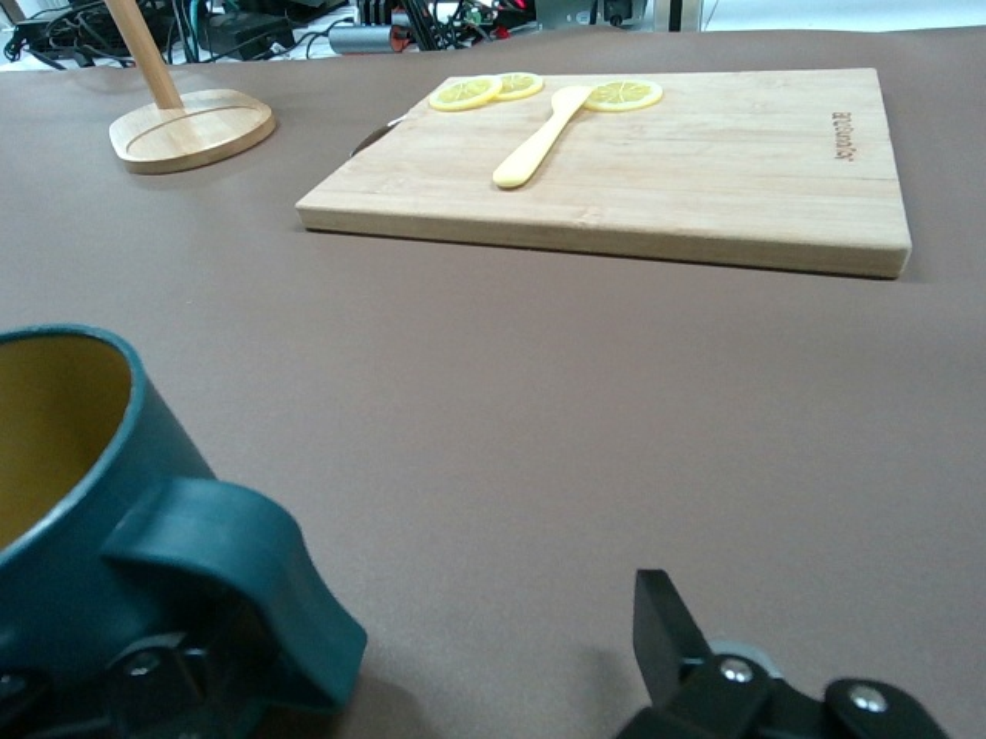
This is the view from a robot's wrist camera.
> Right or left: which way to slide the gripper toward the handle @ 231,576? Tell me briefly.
Left, that's it.
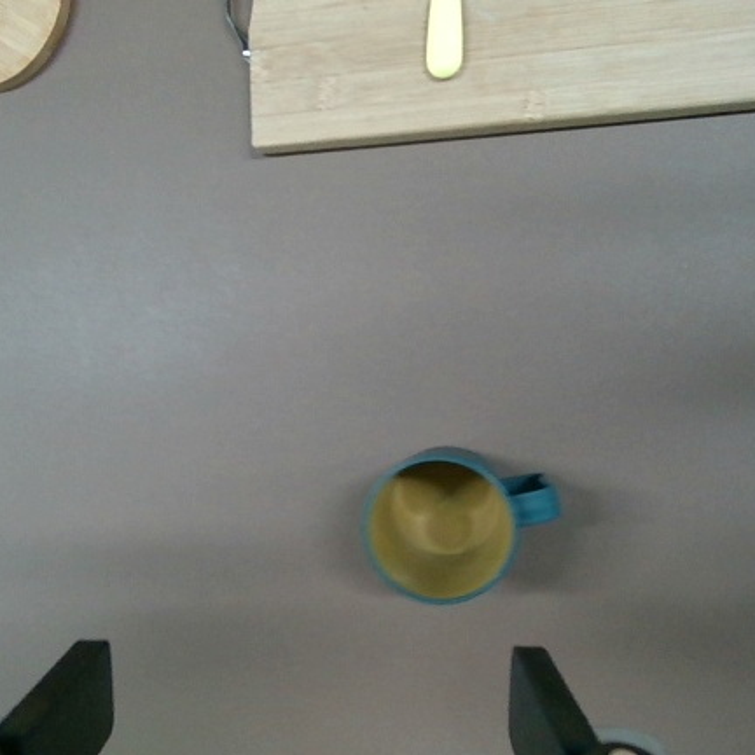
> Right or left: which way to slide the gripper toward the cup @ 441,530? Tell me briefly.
Right, that's it.
